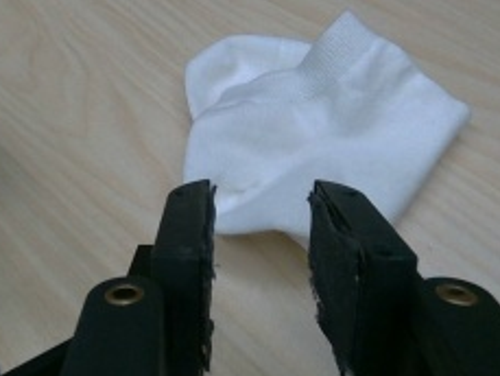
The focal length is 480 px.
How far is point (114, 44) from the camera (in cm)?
22.2
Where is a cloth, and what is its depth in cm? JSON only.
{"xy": [328, 110], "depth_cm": 17.1}
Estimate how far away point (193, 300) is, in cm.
7.2
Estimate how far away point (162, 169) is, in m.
0.188
